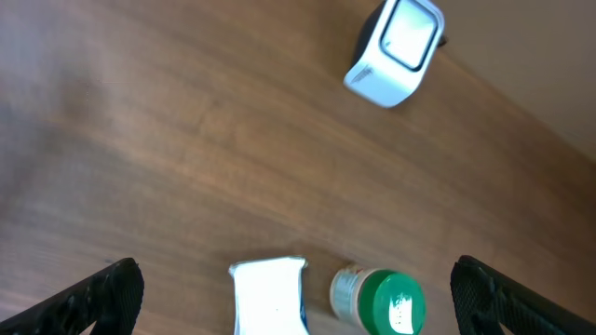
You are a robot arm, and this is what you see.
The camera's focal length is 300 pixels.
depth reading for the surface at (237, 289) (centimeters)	29
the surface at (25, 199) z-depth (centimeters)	26
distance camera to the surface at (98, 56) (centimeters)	30
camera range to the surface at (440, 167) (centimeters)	47
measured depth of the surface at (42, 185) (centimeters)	26
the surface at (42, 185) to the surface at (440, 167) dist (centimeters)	49
